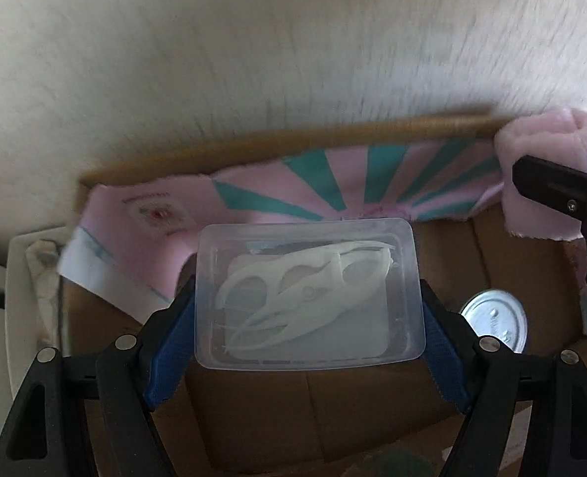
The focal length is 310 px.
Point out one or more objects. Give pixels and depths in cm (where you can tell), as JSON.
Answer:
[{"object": "round metal can", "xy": [498, 321]}, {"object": "pink sock", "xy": [552, 152]}, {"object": "clear plastic box", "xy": [309, 291]}, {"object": "open cardboard box", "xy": [359, 415], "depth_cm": 16.0}]

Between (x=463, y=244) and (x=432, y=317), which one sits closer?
(x=432, y=317)

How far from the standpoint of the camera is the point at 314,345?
0.094 metres

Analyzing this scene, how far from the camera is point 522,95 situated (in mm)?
115

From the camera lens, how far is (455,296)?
17.9 cm

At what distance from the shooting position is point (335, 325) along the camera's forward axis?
9.5 centimetres

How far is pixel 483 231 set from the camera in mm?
191

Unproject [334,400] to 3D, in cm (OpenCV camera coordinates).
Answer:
(2.4, 9.8, 16.4)

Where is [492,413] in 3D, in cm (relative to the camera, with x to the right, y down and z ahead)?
(4.3, 4.0, 4.8)

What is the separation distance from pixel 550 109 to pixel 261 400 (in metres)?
0.247

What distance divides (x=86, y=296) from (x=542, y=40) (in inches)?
9.84

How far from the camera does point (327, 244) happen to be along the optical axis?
0.339 feet

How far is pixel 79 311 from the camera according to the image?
0.113m

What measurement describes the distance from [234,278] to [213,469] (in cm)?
14.9

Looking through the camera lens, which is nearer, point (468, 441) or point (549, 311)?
point (468, 441)

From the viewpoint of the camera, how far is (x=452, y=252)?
18.9 cm

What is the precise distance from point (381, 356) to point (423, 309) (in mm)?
21
